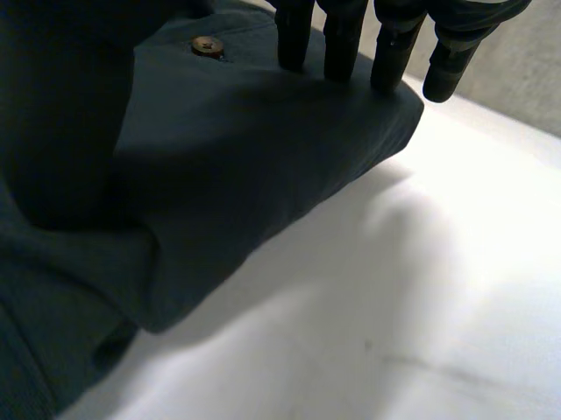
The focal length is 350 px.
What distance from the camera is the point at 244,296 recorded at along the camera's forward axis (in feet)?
0.450

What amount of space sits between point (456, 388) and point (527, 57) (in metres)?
0.536

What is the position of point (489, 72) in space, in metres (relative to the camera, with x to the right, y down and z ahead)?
(0.321, -0.205, 0.517)

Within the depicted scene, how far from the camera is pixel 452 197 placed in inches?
9.38

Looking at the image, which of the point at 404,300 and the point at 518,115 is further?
the point at 518,115

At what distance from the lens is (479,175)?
282mm

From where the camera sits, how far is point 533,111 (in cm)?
49.1

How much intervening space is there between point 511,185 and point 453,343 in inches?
7.94

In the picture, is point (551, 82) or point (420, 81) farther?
point (420, 81)

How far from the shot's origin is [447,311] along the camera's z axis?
5.93 inches

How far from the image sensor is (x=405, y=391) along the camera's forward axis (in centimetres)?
11.7

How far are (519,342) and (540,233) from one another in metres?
0.115

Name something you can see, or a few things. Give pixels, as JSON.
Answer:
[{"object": "folded garment", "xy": [228, 158]}, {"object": "brass button", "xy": [207, 44]}]

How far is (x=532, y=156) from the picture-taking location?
1.204 feet

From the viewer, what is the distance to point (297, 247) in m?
0.166

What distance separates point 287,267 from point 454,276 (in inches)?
3.35

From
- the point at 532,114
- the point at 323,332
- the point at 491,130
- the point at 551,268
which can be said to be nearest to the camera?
the point at 323,332

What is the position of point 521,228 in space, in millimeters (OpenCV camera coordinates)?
(159, 14, 223)
